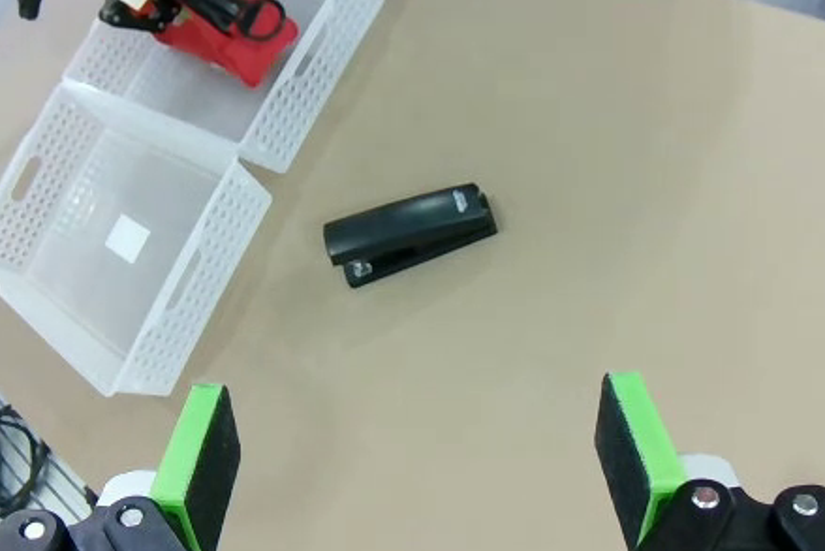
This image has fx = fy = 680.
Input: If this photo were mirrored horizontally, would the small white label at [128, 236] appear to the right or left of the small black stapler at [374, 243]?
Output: right
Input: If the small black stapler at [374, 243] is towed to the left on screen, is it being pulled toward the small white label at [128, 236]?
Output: yes
